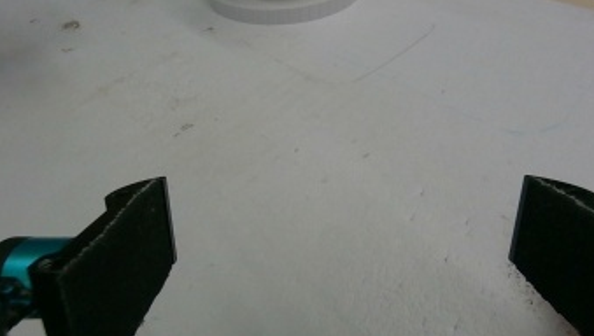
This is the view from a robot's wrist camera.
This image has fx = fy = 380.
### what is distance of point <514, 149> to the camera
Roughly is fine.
23 cm

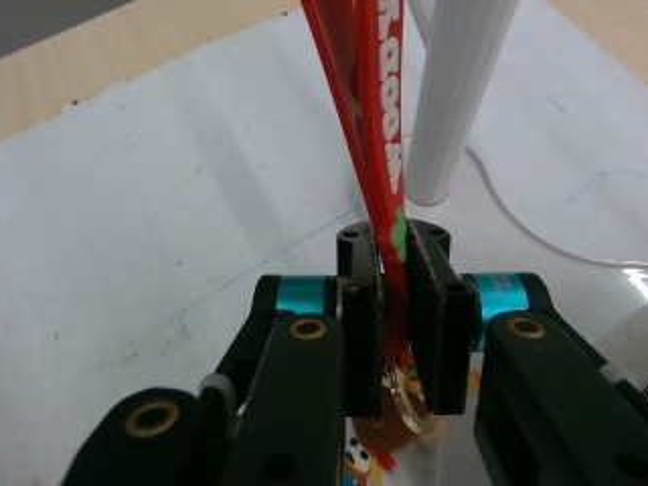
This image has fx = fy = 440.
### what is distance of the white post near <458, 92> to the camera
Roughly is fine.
13 cm

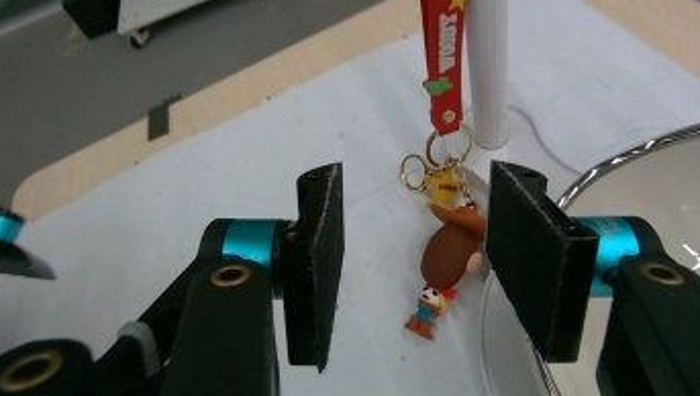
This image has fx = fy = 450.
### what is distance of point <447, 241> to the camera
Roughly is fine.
23 cm

